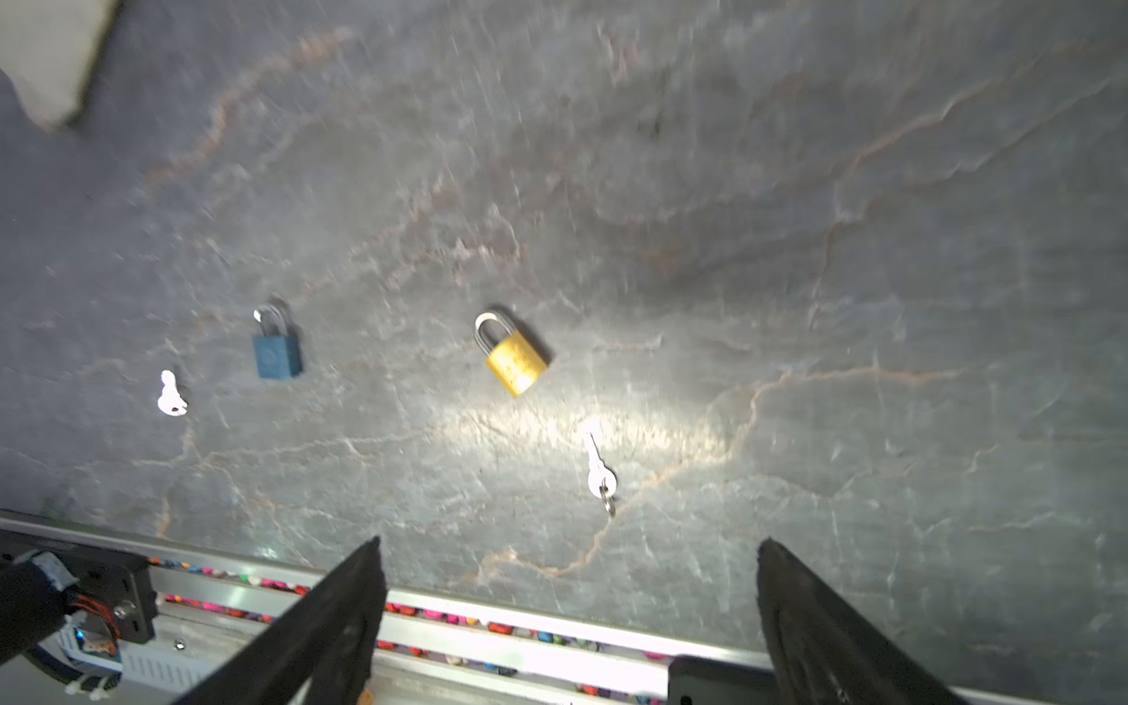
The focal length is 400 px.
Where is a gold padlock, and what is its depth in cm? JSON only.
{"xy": [514, 361], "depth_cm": 19.7}
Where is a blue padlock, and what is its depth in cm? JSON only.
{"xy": [276, 341], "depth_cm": 23.4}
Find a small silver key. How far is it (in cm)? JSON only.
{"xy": [601, 478], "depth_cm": 21.0}
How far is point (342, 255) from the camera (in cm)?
22.3
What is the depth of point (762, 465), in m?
0.189
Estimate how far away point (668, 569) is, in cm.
21.0
